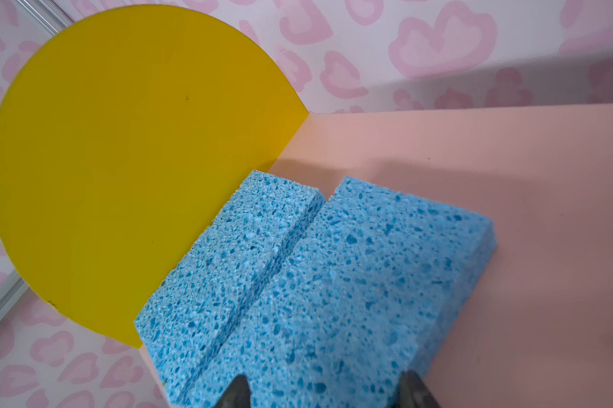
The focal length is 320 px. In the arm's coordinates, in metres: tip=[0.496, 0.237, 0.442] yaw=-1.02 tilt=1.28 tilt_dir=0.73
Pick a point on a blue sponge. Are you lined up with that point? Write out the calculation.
Blue sponge: at (190, 316)
Where the gripper would land if lowered vertically: (335, 399)
Gap right in the image ≈ -0.088 m
Gap up in the image ≈ 0.050 m
Image right, in the arm's axes = (cos(yaw), sin(yaw)) = (cos(-1.02), sin(-1.02)) = (0.523, -0.852)
Image up, in the arm's axes = (-sin(yaw), cos(yaw)) = (0.852, 0.523)
Move = gap right × image right + gap up × image up = -0.088 × (0.523, -0.852) + 0.050 × (0.852, 0.523) = (-0.003, 0.101) m
Goal = tip + move = (0.496, 0.237) + (-0.003, 0.101) = (0.493, 0.338) m
Length of the move = √((-0.003)² + 0.101²) = 0.101 m
Lined up (within 0.02 m)? 0.101 ≥ 0.02, so no
